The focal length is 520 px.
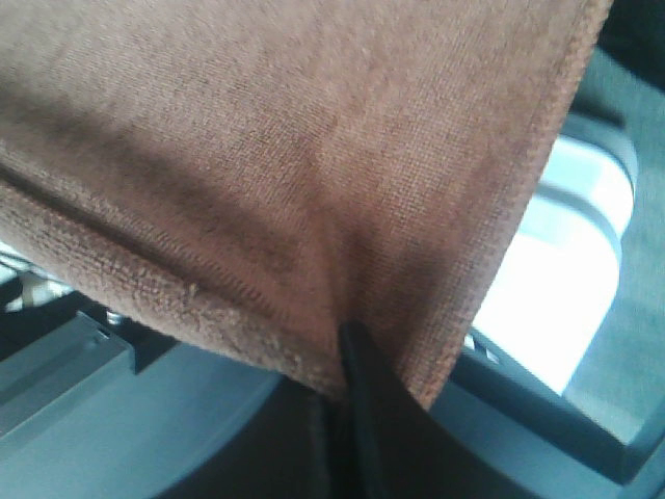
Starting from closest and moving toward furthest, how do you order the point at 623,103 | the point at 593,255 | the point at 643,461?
1. the point at 643,461
2. the point at 593,255
3. the point at 623,103

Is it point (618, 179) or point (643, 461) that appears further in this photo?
point (618, 179)

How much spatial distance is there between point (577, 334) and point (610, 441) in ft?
0.551

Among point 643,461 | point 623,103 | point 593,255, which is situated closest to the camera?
point 643,461

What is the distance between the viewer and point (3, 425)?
0.806 ft

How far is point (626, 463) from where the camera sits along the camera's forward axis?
25.3 centimetres

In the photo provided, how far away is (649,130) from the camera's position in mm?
793

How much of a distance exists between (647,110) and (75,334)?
32.16 inches

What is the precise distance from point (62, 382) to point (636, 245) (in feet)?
3.269

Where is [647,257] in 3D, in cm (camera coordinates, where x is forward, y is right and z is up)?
(97.9, 58.7, -4.8)

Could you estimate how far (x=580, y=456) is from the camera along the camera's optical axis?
10.51 inches

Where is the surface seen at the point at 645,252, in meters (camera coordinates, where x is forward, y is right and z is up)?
(0.976, 0.581, -0.038)

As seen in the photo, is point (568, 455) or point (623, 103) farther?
point (623, 103)

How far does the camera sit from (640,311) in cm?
104.2

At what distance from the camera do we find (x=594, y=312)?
41.9 cm

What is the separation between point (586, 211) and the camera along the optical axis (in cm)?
44.3

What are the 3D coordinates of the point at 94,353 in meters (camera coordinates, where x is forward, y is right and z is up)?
(0.281, -0.128, -0.066)

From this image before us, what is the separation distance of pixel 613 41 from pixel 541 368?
305 millimetres

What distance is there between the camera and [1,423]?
0.246 meters

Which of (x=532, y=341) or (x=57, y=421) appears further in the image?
(x=532, y=341)

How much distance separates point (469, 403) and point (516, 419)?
28 millimetres

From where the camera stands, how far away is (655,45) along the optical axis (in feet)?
0.630

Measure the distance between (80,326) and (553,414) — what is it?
10.41 inches
